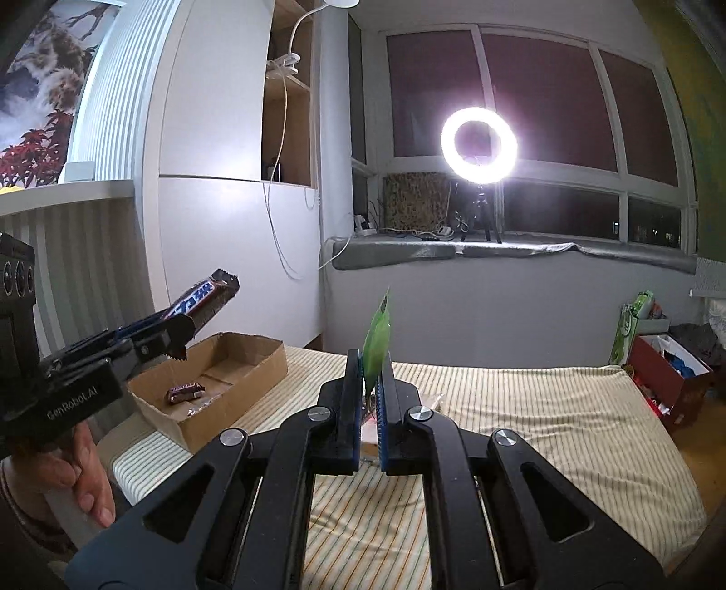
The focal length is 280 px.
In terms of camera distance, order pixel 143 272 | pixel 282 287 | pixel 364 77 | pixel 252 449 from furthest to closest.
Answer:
pixel 364 77 > pixel 282 287 > pixel 143 272 > pixel 252 449

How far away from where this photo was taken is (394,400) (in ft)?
0.290

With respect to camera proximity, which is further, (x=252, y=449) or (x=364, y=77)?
(x=364, y=77)

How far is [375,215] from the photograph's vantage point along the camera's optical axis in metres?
1.592

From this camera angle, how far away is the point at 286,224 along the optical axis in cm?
78.1

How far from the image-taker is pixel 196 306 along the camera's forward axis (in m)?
0.157

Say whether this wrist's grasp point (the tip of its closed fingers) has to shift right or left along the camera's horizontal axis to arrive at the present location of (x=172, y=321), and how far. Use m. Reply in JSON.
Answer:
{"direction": "left", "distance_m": 0.115}

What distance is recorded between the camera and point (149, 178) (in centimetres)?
34.5

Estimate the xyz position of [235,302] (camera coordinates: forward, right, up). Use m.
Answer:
(0.599, -0.299, -0.036)

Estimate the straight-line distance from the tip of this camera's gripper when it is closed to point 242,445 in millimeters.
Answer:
75

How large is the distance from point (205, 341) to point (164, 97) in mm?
481

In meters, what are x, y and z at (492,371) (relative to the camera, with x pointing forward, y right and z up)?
(0.447, 0.228, -0.152)

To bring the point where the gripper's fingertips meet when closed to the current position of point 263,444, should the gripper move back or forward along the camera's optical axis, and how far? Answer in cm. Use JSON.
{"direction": "back", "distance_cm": 6.0}

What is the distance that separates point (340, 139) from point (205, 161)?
0.715 metres

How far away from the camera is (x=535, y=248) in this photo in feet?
2.435

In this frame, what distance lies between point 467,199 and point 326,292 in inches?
37.34

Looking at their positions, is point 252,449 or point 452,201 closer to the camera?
point 252,449

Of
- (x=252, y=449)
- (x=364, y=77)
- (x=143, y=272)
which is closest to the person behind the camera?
(x=252, y=449)

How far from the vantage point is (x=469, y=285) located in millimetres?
836

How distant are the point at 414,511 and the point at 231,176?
0.681 metres

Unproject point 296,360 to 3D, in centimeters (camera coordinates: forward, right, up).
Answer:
(53.2, -13.4, -14.5)

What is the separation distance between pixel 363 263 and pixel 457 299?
0.332 meters

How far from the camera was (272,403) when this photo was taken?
0.392 metres

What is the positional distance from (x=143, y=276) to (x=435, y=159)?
4.919 ft

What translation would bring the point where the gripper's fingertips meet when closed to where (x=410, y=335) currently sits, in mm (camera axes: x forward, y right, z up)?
(810, 156, -128)

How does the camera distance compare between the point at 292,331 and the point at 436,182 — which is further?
the point at 436,182

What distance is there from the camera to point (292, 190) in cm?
78.8
